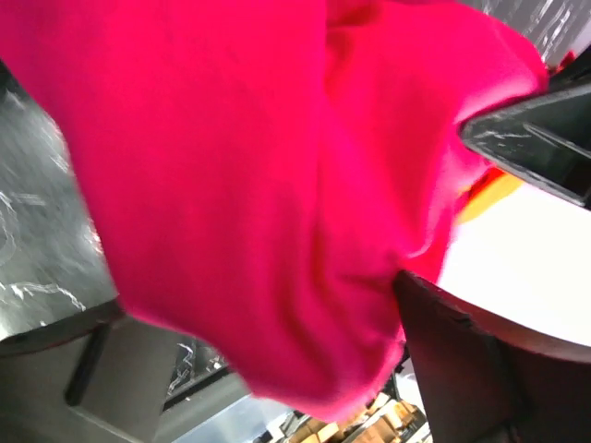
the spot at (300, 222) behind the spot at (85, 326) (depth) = 3.6 cm
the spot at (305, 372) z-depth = 11.7 cm
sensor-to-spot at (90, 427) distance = 7.7 cm
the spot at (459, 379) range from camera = 8.5 cm
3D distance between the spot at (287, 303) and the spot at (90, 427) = 6.0 cm
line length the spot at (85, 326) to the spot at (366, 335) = 8.8 cm
